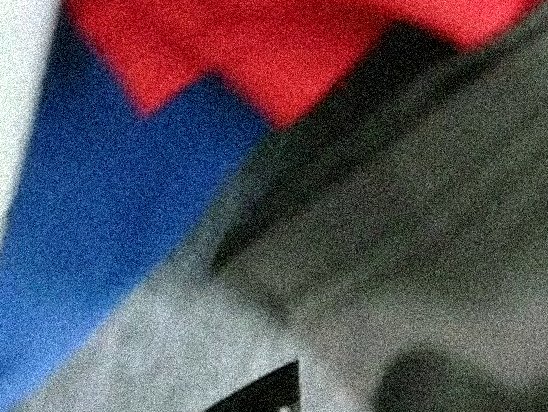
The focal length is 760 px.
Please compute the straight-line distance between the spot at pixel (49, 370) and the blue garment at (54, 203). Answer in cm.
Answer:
2.7 centimetres
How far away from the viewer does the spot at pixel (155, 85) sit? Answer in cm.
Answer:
10.8 centimetres
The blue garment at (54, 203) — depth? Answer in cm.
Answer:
11.7 centimetres
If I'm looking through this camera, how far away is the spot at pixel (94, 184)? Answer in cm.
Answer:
11.7 centimetres
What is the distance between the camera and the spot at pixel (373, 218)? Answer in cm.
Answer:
11.1 centimetres
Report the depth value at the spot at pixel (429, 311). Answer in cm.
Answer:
11.4 centimetres
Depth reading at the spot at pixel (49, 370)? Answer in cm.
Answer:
12.4 centimetres
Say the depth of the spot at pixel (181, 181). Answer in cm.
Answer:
11.7 centimetres
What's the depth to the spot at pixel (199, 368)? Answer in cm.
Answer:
12.9 centimetres
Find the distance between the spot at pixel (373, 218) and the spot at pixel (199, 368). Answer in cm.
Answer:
4.2 centimetres
